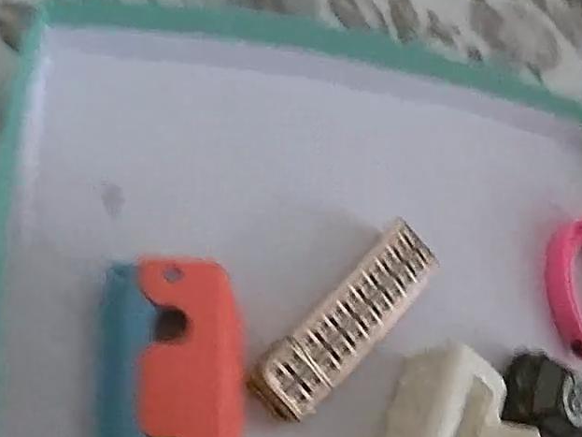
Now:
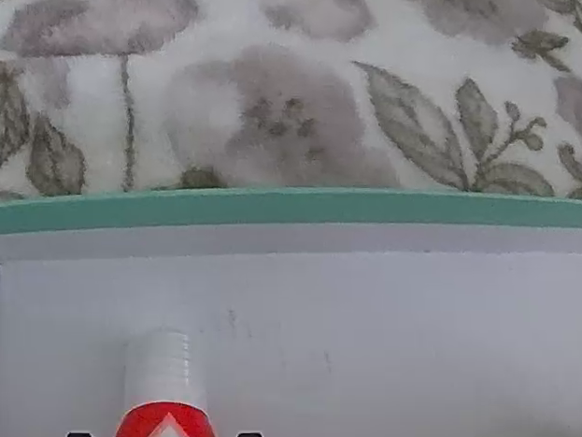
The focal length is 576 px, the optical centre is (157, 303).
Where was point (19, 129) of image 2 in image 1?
out of view
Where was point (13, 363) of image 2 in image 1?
[59, 118]
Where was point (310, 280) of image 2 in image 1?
[275, 89]
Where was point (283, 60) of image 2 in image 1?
out of view
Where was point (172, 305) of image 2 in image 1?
[178, 91]
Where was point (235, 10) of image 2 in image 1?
out of view
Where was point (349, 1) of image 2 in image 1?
out of view
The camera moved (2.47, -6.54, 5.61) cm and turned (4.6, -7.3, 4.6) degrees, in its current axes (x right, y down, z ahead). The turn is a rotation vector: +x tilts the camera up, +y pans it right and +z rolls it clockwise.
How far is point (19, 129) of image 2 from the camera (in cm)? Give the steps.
Same point in image 1: out of view, so can't triangulate
Depth by eye ≈ 17.6 cm
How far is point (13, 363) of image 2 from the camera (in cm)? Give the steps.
Same point in image 1: (59, 118)
Lens distortion: too large to triangulate
Depth by eye ≈ 15.2 cm
